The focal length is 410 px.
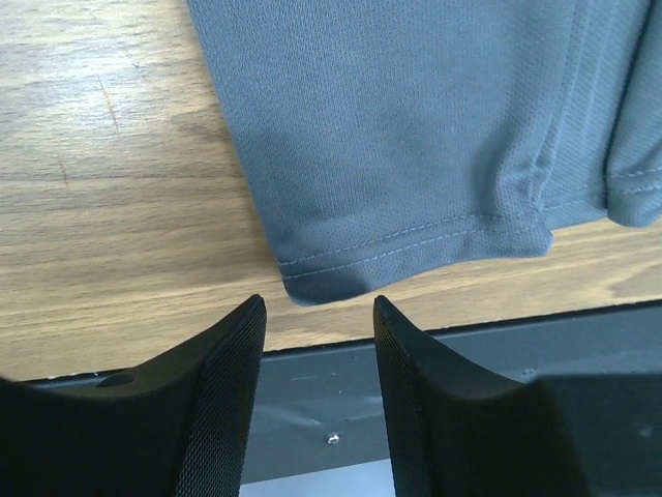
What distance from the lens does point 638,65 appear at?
0.417 ft

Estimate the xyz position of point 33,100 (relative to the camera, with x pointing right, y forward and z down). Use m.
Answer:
(-0.081, 0.108, -0.041)

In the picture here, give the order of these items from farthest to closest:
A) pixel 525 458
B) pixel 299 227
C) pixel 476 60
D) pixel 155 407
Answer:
pixel 299 227, pixel 476 60, pixel 155 407, pixel 525 458

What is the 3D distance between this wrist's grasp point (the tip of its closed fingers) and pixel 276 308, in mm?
32

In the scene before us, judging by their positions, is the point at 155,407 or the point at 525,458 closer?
the point at 525,458

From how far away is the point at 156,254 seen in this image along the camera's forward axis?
0.479 ft

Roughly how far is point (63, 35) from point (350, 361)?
17.3 centimetres

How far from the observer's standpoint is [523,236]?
0.471ft

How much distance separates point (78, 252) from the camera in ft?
0.46

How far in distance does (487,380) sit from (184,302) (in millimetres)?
126

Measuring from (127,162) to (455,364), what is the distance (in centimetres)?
10.9

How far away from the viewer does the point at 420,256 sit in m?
0.15

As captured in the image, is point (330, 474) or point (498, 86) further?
point (330, 474)

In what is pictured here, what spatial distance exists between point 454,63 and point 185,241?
0.351ft

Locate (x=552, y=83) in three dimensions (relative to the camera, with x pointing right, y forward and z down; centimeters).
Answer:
(6.9, 12.5, -5.3)

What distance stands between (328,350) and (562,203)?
0.12 m

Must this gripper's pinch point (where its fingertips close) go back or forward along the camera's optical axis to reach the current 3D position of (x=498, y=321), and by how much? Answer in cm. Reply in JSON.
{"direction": "forward", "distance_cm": 6.4}

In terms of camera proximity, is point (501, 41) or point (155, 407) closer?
point (155, 407)

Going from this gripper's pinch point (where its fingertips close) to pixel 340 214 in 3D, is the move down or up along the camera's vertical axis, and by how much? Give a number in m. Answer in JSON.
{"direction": "up", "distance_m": 0.033}

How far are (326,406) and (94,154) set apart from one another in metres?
0.17

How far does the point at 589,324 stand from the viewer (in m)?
0.23

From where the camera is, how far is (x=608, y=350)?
9.87 inches

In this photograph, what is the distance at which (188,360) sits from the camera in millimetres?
86

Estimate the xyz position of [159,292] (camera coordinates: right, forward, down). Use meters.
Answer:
(-0.068, 0.157, 0.015)

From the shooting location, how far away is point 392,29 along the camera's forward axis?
11.3cm

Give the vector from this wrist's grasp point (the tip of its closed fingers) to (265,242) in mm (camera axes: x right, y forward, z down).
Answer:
(-19, 3, -23)

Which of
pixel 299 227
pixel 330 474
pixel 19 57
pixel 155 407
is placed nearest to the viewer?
pixel 155 407
